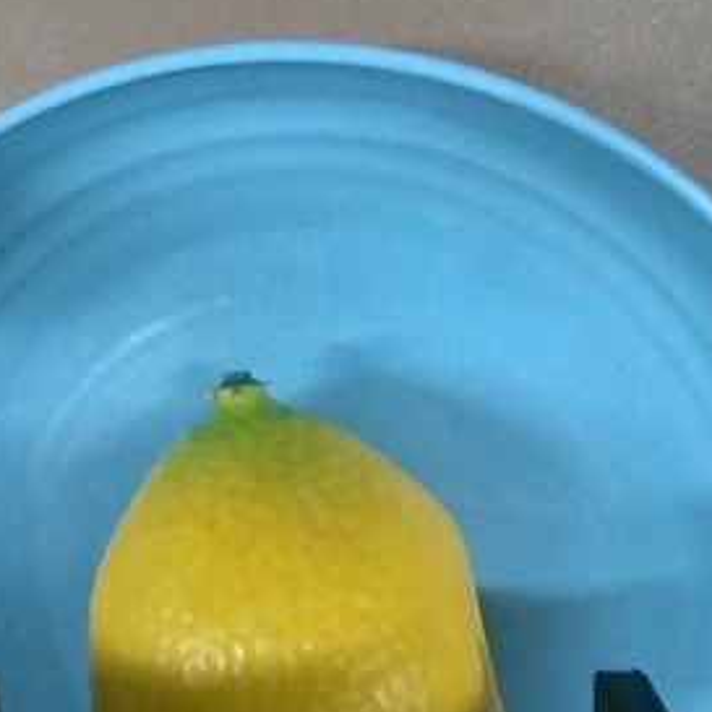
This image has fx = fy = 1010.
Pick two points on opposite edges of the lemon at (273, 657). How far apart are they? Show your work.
Real size: about 5.6 cm
Endpoints: (89, 657), (489, 657)
Apparent size = 489 - 89 = 400 px
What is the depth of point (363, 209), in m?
0.165
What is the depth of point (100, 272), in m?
0.174
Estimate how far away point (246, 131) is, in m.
0.162
